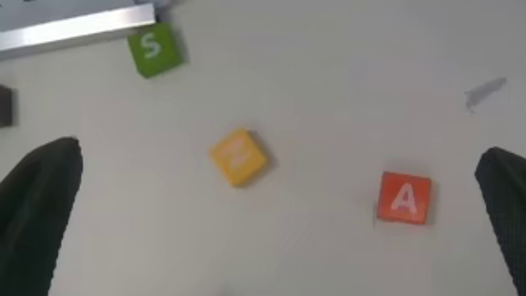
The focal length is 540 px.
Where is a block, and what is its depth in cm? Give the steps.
Pixel: (153, 47)
Edge pixels: (147, 30), (162, 72)
Span in the image = √((162 − 147)² + (72 − 30)²) = 45 px
Physical span ≈ 3.1 cm
Distance from the camera = focal length × physical span / span in the image = 540 × 3.1 / 45 = 37.2 cm
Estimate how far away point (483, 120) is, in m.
0.35
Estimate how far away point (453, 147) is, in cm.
35.0
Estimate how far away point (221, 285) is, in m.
0.37
